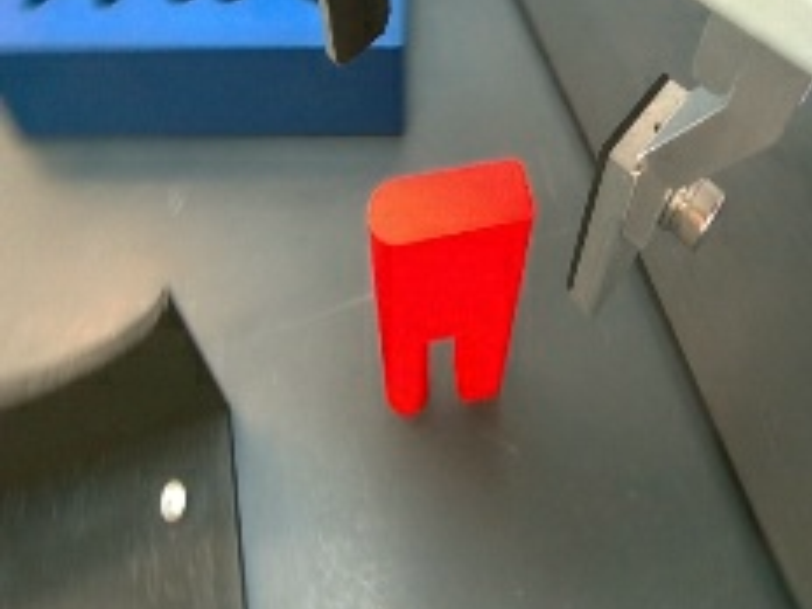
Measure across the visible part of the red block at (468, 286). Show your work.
True size ≈ 5.0 cm
Edge pixels: (376, 296), (519, 281)
Size in pixels = sqrt((519 - 376)^2 + (296 - 281)^2) = 144 px
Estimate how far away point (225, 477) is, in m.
0.23
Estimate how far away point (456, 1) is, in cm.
38.2
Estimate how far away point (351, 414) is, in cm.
24.8
